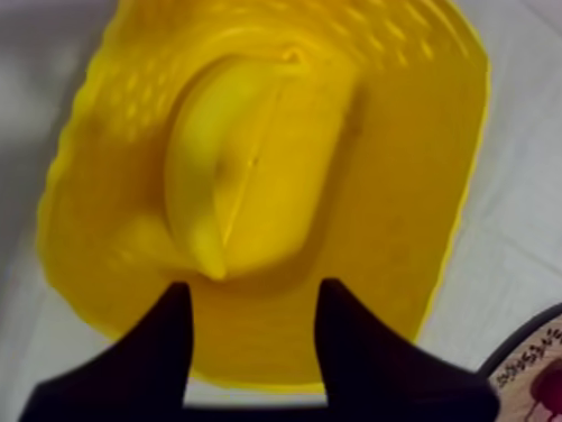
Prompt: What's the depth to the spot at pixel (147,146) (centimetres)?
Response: 25.7 centimetres

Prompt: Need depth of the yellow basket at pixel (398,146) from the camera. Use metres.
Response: 0.254 metres

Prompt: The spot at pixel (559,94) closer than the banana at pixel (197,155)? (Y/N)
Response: N

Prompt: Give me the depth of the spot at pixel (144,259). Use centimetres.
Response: 26.0 centimetres

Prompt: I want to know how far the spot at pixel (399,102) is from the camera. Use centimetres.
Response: 26.1 centimetres

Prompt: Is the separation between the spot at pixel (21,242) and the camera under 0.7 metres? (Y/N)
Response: Y

